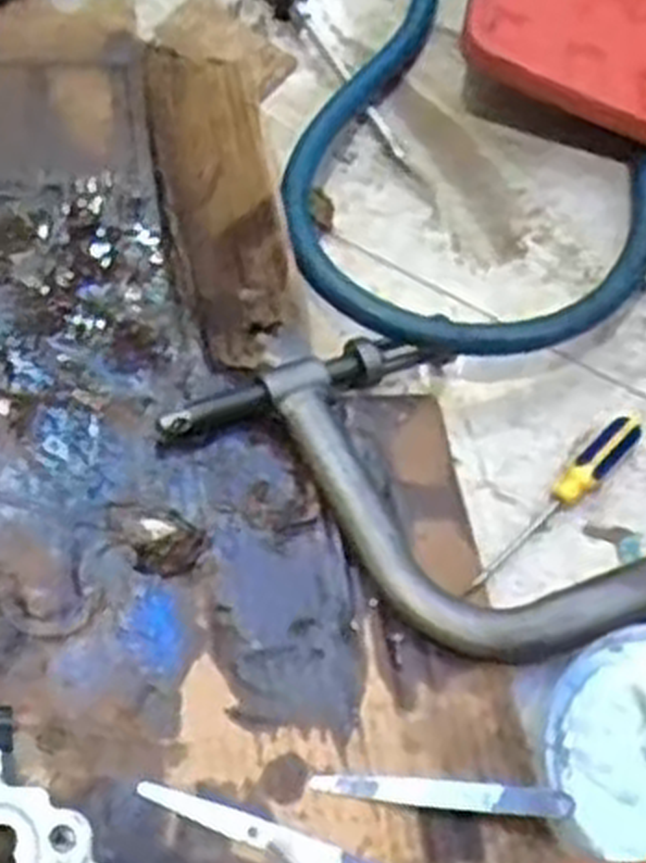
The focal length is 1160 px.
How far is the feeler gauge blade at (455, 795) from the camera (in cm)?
44.6
